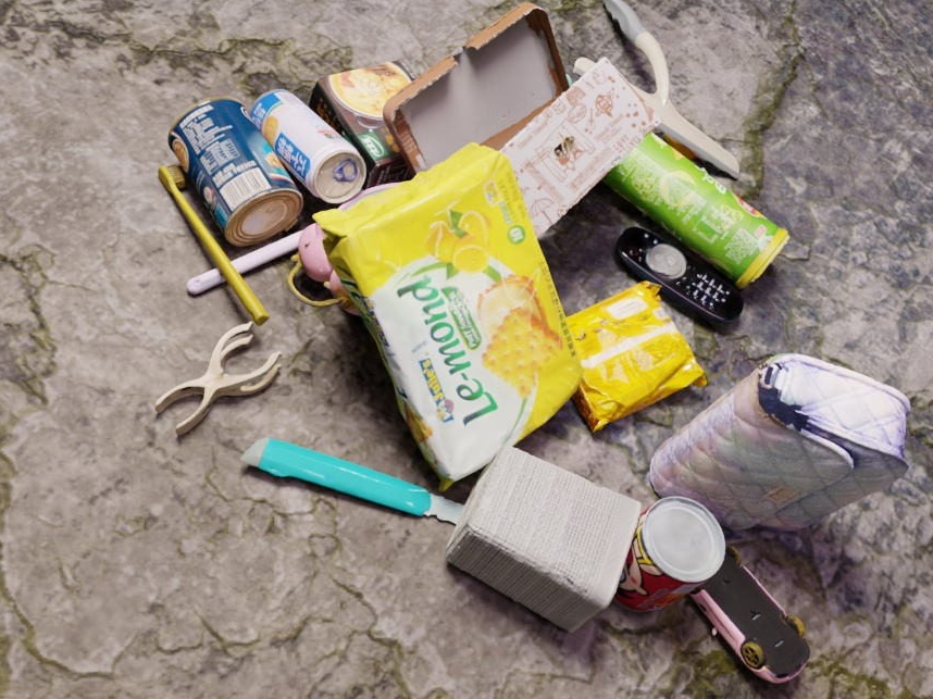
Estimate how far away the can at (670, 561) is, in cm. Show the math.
Endpoints: (683, 497), (647, 611)
Actual size ≈ 9.2 cm
Size in pixels = sqrt((683 - 647)^2 + (611 - 497)^2) = 120 px
Focal length ≈ 1000 px
Depth = focal length * actual size / size in pixels = 1000 * 9.2 / 120 = 76.7 cm
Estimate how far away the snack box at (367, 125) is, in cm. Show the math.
Endpoints: (366, 66), (366, 186)
Actual size ≈ 11.5 cm
Size in pixels = 186 - 66 = 120 px
Depth = focal length * actual size / size in pixels = 1000 * 11.5 / 120 = 95.8 cm
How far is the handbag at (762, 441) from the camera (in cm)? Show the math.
Endpoints: (648, 467), (908, 467)
Actual size ≈ 20.3 cm
Size in pixels = 908 - 648 = 260 px
Depth = focal length * actual size / size in pixels = 1000 * 20.3 / 260 = 78.1 cm
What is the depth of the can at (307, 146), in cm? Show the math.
Endpoints: (262, 94), (356, 194)
Actual size ≈ 12.1 cm
Size in pixels = sqrt((356 - 262)^2 + (194 - 94)^2) = 137 px
Depth = focal length * actual size / size in pixels = 1000 * 12.1 / 137 = 88.3 cm
